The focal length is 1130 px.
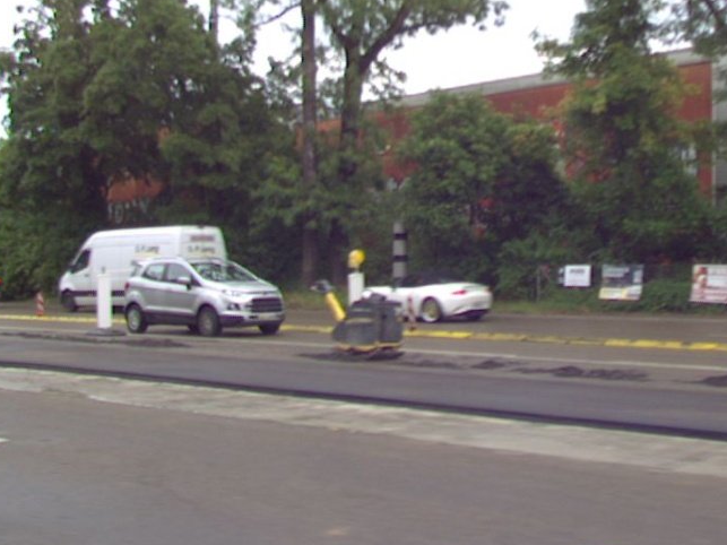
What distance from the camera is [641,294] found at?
2690cm

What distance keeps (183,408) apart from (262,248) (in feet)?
79.0

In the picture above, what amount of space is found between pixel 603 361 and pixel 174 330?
33.8 feet

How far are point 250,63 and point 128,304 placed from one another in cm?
1439

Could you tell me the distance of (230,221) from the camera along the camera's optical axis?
38653 millimetres

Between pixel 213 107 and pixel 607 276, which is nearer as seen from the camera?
pixel 607 276

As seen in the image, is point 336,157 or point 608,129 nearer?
point 608,129

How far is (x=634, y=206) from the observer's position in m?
27.4

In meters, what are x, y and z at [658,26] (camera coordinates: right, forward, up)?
(7.65, 28.69, 6.18)

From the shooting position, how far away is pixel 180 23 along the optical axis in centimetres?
3262

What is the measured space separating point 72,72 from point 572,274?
62.6 feet

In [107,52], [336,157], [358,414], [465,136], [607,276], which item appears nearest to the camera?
[358,414]

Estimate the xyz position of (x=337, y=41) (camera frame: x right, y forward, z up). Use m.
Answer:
(-0.81, 36.95, 7.37)

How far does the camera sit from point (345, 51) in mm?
36849

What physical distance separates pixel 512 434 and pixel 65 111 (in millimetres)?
31440

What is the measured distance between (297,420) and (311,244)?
24.3 m

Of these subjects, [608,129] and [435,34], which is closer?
[608,129]

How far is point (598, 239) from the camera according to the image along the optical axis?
30.3 meters

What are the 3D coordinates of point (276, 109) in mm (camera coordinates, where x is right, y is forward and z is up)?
(-2843, 37797, 5283)

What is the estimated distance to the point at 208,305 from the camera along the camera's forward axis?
23163 mm

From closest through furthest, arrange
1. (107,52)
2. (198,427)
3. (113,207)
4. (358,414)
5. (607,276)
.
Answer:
1. (198,427)
2. (358,414)
3. (607,276)
4. (107,52)
5. (113,207)

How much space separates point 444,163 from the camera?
97.3 feet

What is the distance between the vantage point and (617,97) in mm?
26281
